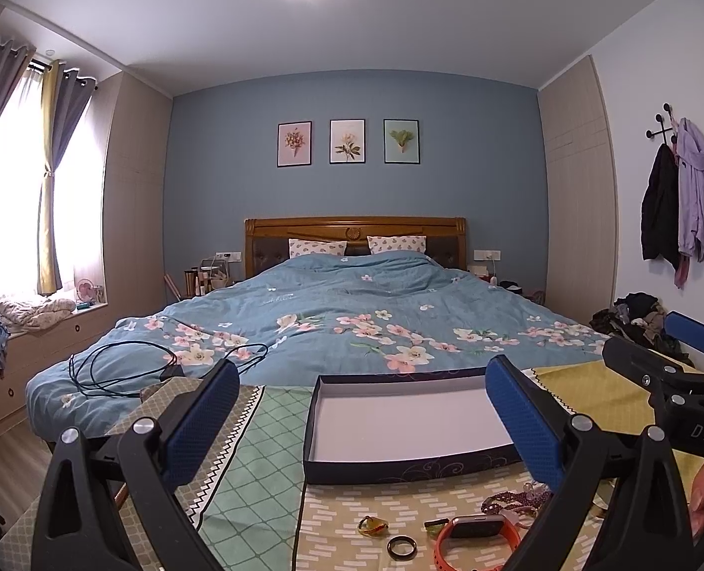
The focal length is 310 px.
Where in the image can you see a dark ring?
(401, 546)

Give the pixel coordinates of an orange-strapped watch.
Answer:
[473, 542]

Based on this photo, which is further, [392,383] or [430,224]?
[430,224]

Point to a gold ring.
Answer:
(373,526)

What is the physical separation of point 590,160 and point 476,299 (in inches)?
61.31

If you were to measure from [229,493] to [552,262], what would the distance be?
113.04 inches

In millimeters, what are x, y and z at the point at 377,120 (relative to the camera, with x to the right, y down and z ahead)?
(208, -1377, 2310)

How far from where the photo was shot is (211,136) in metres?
2.385

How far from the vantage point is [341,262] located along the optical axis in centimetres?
211.4

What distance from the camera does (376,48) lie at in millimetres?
1881

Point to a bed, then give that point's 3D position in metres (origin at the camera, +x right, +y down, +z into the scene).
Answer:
(338,320), at (-0.041, 0.106, 0.916)

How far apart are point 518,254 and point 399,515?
267.7 centimetres

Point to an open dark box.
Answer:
(411, 468)

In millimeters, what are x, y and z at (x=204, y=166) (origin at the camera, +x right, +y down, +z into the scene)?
(-1353, -1068, 2430)

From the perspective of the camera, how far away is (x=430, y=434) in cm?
32.1

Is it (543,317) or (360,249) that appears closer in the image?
(543,317)

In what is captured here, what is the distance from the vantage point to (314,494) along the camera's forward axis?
0.233 metres

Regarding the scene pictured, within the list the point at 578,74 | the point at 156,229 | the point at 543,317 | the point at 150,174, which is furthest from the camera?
the point at 156,229

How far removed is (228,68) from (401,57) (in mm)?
1483

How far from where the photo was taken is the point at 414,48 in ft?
6.039

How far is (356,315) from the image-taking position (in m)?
0.995

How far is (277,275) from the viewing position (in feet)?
6.031
